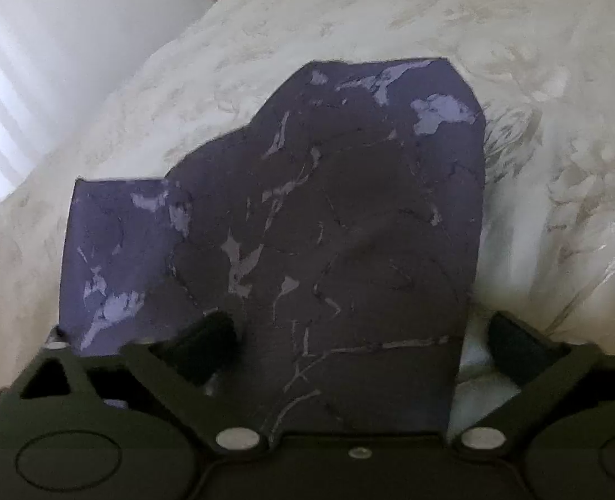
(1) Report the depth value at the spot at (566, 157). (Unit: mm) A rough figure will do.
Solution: That's 162 mm.
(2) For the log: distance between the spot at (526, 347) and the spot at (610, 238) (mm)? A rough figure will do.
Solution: ~64 mm
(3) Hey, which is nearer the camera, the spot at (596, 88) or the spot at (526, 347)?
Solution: The spot at (526, 347).
